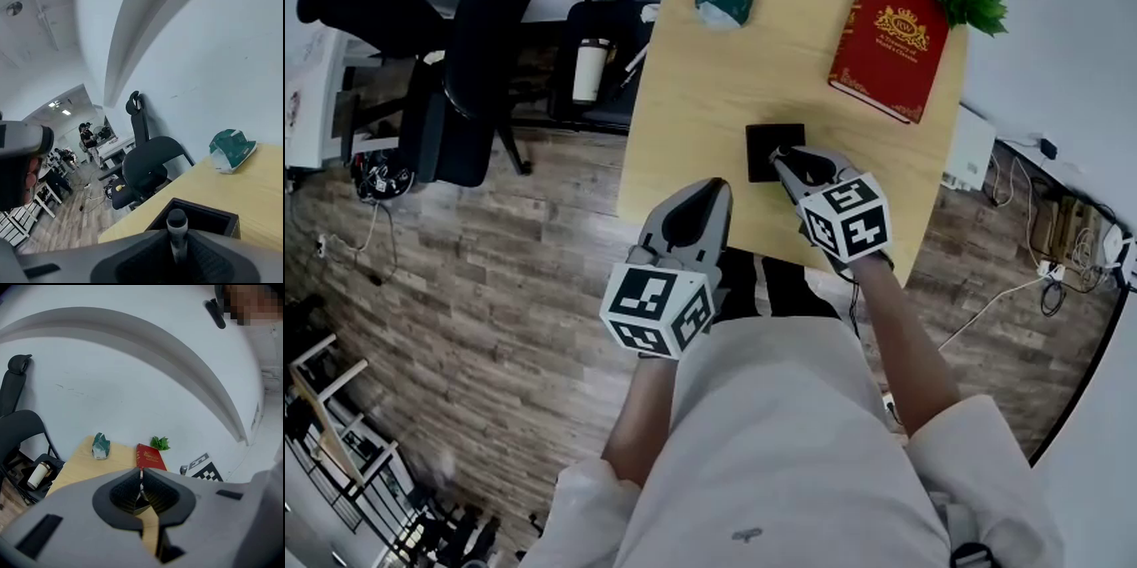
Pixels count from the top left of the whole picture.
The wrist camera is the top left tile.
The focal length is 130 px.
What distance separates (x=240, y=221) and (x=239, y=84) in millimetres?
424

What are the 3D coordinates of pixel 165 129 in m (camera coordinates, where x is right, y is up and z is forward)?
(0.191, 0.103, 1.043)

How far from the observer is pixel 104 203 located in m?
1.96

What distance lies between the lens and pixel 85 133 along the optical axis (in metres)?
4.01

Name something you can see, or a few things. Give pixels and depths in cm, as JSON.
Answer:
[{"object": "black square pen holder", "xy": [213, 219], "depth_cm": 10.1}, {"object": "green packet", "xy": [233, 148], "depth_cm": 28.4}, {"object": "marker", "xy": [176, 231], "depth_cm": 8.7}]

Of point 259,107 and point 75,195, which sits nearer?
point 259,107

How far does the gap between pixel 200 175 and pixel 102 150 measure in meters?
1.72

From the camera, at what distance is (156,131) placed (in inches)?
48.23

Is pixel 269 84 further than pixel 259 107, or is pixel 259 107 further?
pixel 259 107

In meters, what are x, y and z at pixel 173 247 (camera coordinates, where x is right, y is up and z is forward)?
(0.023, -0.094, 0.085)

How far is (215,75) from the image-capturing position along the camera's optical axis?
0.41 m

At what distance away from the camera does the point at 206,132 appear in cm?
60.2

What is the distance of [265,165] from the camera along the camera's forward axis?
225 mm

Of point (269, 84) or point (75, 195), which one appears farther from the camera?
point (75, 195)

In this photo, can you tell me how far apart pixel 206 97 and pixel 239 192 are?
0.43 meters

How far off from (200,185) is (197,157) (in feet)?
1.68

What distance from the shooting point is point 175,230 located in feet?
0.29

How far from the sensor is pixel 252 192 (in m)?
0.19
